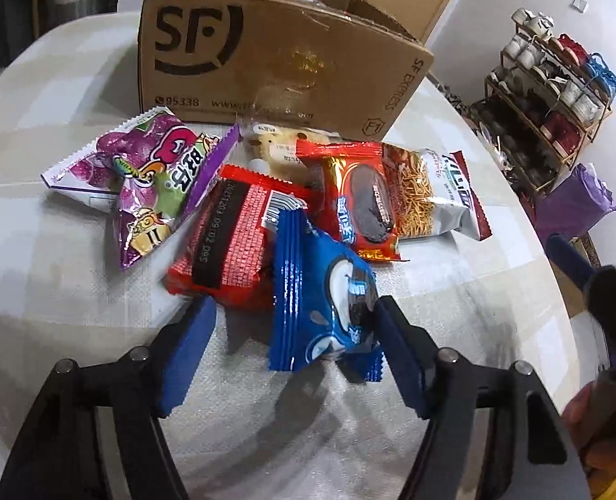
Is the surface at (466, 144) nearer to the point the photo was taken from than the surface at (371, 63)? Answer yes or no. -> No.
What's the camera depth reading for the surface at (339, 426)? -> 4.9 inches.
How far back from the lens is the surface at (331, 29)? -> 5.4 inches.
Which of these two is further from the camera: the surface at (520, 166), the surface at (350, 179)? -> The surface at (520, 166).
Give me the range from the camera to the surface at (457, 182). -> 7.6 inches.
